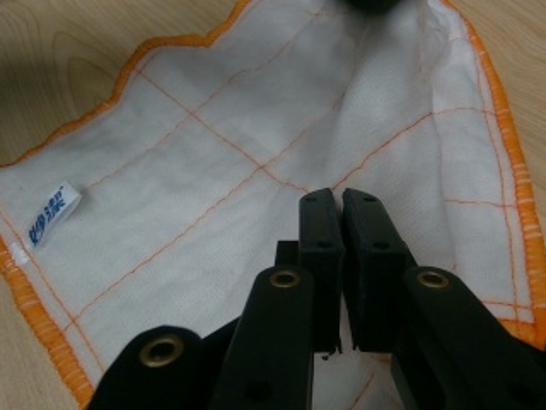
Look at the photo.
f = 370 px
Along the camera's viewing axis, pixel x=180, y=284 is 0.119 meters out.
Along the camera's viewing axis, pixel x=533, y=45 is 0.171 meters out.
Along the camera's viewing axis, pixel x=14, y=183 is 0.169 meters out.
Along the camera's viewing axis, pixel x=417, y=310 is 0.062 meters out.
Along the camera's viewing axis, pixel x=417, y=219 is 0.113 meters out.
Along the camera's viewing axis, pixel x=476, y=180 is 0.128 meters out.
Looking through the camera, pixel x=135, y=282 is about 0.127 meters away.
Pixel x=14, y=183 lies at a distance from pixel x=476, y=180 of about 0.190 meters.
